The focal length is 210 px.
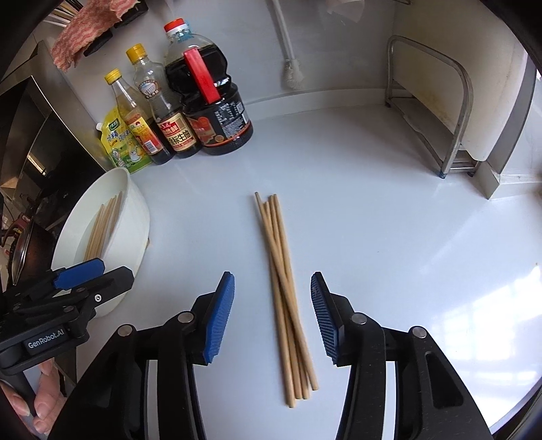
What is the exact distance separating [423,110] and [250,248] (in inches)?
15.98

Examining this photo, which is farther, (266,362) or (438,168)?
(438,168)

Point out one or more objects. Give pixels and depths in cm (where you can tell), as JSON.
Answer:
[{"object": "bowl", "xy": [135, 220], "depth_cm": 24.9}, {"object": "pan", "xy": [24, 244]}]

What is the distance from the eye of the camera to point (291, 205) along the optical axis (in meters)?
0.259

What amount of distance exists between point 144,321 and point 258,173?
0.886 feet

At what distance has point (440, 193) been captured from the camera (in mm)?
212

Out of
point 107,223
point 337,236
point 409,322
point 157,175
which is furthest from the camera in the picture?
point 157,175

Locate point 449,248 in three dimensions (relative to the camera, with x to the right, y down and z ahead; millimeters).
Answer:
(206, 21, 177)

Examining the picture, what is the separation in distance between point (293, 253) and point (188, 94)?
0.944 feet

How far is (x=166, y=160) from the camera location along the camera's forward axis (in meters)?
0.397

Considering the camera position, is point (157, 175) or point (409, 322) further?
point (157, 175)

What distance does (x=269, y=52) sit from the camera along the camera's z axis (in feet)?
0.886

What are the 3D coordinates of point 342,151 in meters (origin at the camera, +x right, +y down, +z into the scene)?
(0.106, -0.121, 0.287)

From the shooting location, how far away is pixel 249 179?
30.1 cm

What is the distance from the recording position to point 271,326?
7.58 inches

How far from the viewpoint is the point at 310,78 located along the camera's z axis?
31.0 cm

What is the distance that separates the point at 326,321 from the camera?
86 millimetres

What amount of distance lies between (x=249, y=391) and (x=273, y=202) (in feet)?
0.728
